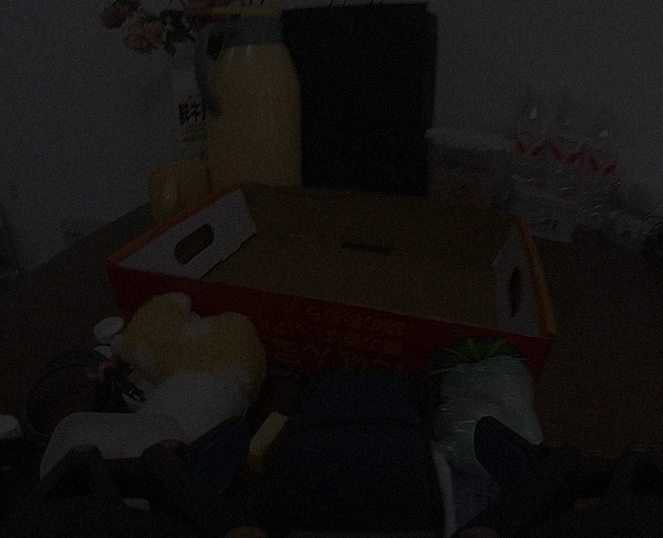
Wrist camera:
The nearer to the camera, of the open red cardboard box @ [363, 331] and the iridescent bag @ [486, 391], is the iridescent bag.
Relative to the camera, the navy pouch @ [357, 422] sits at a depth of 17.4 cm.
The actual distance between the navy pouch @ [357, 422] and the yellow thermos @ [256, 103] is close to 45.0 cm.
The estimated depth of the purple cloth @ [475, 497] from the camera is 17.0 cm.
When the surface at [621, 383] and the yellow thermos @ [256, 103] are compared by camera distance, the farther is the yellow thermos @ [256, 103].
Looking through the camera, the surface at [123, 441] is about 12.3 cm away.
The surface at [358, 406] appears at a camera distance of 18.8 cm.
